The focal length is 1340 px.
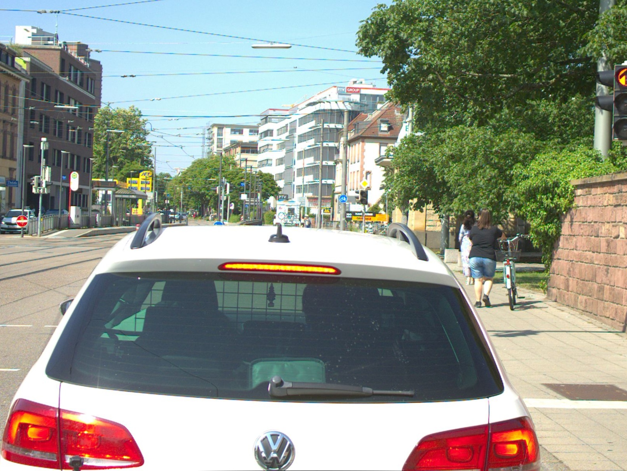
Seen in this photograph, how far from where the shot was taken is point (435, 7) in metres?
25.9

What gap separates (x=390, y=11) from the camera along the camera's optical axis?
2802 cm

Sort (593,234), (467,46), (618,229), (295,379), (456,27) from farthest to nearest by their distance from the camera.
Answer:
(467,46)
(456,27)
(593,234)
(618,229)
(295,379)

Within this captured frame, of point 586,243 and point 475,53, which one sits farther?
point 475,53

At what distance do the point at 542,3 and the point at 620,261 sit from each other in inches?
252

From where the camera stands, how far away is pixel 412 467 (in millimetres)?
3623

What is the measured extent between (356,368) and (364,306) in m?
0.20

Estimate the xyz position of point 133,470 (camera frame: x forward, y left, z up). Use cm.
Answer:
(370, 50, -64)

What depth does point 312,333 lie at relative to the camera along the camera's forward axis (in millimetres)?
3862

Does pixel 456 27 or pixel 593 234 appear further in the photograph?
pixel 456 27

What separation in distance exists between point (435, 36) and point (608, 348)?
1138 cm

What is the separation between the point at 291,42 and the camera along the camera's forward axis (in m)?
57.3

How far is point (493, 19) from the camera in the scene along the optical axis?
2645cm

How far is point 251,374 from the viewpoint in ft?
12.3

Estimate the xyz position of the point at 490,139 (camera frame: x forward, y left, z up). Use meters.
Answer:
(38.59, -5.08, 2.73)

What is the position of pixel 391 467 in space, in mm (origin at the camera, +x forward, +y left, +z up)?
(3623, -210, -620)

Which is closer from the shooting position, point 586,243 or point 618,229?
point 618,229

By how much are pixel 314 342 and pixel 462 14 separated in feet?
71.0

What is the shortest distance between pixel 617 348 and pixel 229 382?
12.7 meters

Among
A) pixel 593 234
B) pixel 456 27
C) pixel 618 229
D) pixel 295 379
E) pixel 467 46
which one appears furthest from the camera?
pixel 467 46

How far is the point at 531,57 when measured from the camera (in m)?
26.1

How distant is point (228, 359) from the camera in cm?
388

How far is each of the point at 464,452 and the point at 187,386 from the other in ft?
2.57
